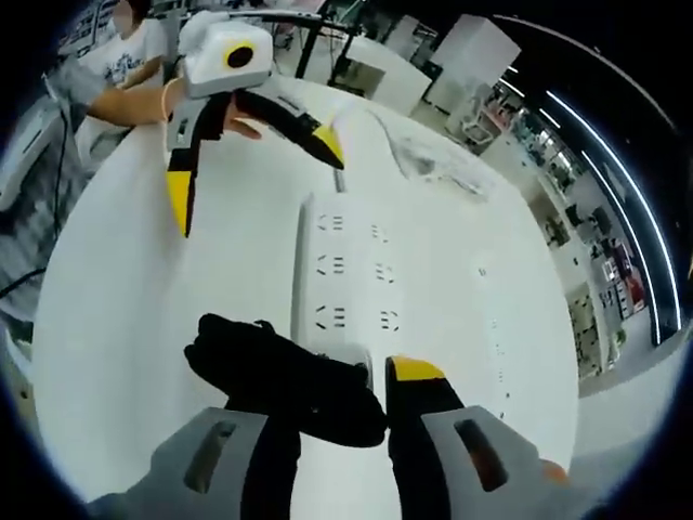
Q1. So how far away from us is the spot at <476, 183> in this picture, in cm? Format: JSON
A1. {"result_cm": 41.5}

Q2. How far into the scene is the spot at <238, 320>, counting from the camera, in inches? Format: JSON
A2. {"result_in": 6.6}

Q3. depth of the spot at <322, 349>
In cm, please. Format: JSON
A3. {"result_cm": 15.7}

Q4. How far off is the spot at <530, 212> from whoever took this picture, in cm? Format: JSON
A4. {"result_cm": 66.1}

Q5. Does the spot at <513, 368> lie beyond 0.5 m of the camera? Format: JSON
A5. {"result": false}

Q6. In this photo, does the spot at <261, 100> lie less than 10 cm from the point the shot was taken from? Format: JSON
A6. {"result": false}

